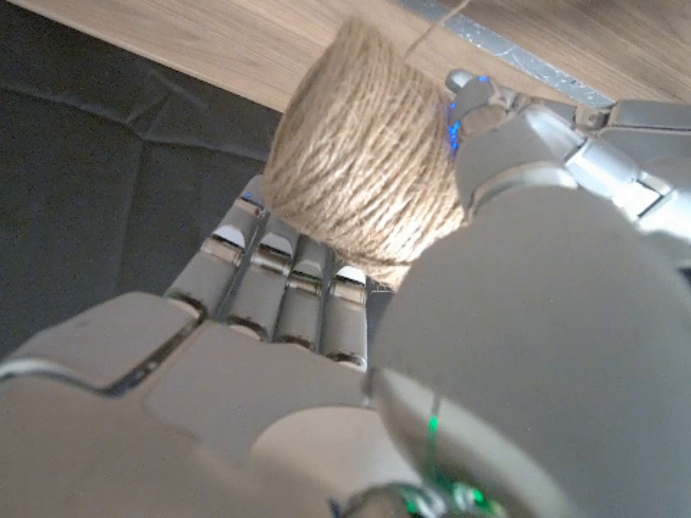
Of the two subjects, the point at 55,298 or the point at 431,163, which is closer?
the point at 431,163

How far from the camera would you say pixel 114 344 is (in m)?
0.059

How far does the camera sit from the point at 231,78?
0.458 metres

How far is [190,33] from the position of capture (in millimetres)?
388

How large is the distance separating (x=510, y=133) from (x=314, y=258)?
0.070 metres

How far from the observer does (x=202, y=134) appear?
18.77 inches

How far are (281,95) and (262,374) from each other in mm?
487

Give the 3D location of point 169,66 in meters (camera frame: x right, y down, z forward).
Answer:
(-0.262, -0.261, 0.458)

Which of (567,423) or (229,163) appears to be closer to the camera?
(567,423)

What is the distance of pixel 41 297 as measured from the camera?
0.403m

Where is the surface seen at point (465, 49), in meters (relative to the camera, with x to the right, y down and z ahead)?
(0.120, -0.197, 0.346)

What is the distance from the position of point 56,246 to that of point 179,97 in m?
0.265

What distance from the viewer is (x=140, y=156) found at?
0.450 m

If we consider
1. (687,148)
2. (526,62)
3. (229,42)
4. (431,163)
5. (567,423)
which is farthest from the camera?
(229,42)

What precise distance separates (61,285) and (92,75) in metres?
0.281

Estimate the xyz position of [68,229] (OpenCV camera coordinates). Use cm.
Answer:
(-39.2, -3.8, 41.7)

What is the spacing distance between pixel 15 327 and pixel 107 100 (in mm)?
321

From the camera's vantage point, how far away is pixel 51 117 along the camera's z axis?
1.371ft

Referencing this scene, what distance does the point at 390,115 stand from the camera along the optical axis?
102mm

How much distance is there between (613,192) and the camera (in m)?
0.174

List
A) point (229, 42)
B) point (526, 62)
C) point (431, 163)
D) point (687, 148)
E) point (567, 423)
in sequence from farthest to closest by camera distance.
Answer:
point (229, 42) > point (526, 62) > point (687, 148) > point (431, 163) > point (567, 423)

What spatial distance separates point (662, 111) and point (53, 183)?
640mm

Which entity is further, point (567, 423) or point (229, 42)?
point (229, 42)
